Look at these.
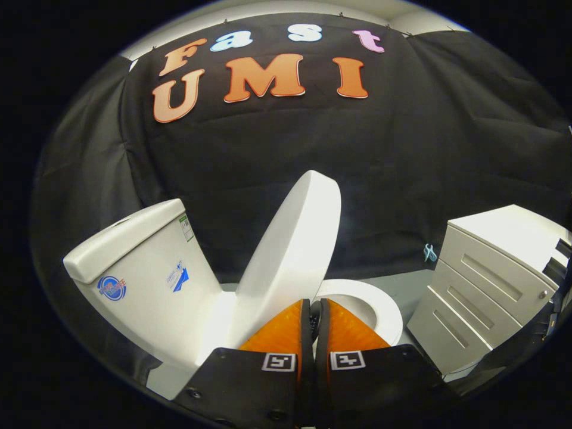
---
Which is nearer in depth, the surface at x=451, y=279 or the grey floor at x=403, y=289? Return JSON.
{"value": "surface at x=451, y=279"}
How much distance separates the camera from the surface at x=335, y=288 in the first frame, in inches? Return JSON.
{"value_in": 20.8}
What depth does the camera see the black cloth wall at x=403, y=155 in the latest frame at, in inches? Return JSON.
{"value_in": 35.6}
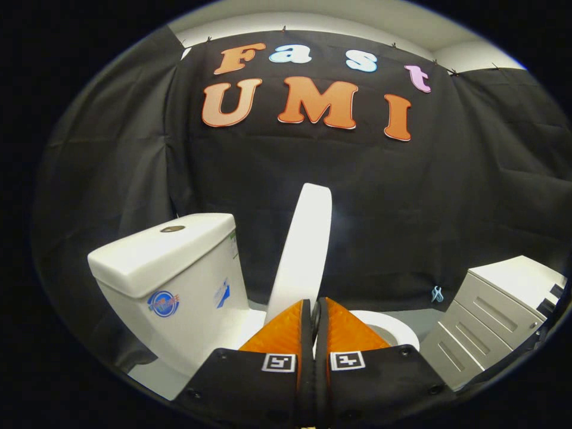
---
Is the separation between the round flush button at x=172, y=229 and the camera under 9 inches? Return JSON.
{"value": false}
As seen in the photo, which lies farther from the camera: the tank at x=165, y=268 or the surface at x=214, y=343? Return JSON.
{"value": "surface at x=214, y=343"}
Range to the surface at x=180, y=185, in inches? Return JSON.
{"value_in": 40.7}
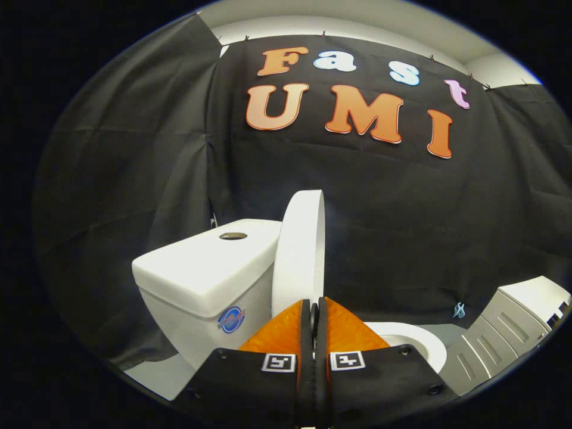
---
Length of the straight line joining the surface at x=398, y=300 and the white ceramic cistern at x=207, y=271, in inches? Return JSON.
{"value_in": 49.2}
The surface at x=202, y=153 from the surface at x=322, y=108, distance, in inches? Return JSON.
{"value_in": 27.8}
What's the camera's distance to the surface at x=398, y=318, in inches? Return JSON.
{"value_in": 39.4}
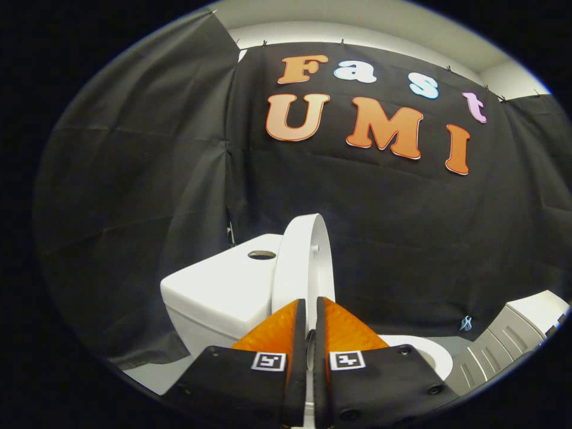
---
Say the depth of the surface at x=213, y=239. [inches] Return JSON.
{"value_in": 38.7}
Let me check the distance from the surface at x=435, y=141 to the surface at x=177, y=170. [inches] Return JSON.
{"value_in": 52.2}
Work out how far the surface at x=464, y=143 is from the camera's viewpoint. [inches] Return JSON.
{"value_in": 27.2}
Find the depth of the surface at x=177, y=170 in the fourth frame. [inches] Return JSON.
{"value_in": 31.9}
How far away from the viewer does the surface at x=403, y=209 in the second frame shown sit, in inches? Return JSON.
{"value_in": 37.7}
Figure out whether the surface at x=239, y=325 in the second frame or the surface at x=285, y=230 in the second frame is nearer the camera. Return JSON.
{"value": "surface at x=239, y=325 in the second frame"}
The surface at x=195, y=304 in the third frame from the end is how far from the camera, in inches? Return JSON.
{"value_in": 10.8}
